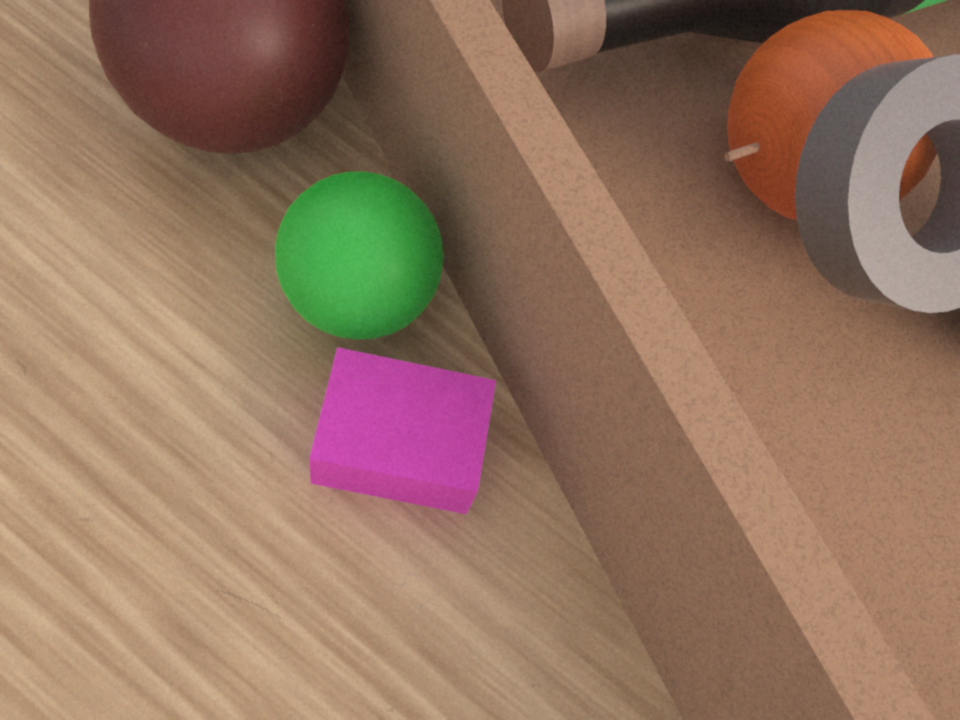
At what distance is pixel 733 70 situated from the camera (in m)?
0.313

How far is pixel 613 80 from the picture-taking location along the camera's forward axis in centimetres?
30.3

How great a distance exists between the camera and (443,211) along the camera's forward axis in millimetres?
251

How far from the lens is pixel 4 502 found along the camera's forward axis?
223 millimetres

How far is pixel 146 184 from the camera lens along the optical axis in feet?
0.870

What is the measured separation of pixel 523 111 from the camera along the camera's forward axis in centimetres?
20.0

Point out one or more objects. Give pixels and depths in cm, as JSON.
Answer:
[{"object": "ball", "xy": [359, 255], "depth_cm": 22.0}]

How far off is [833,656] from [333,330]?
0.135 meters

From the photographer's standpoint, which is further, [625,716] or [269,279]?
[269,279]

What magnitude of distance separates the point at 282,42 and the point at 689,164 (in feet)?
0.434

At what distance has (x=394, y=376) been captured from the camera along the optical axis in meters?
0.230

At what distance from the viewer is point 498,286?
0.234m

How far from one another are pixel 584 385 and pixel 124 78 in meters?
0.137

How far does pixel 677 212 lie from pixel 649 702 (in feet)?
0.465

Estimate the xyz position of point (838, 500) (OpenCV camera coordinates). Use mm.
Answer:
(97, 38, 252)

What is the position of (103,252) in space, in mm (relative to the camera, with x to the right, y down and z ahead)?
(-102, -29, 254)

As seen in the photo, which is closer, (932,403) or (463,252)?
(463,252)
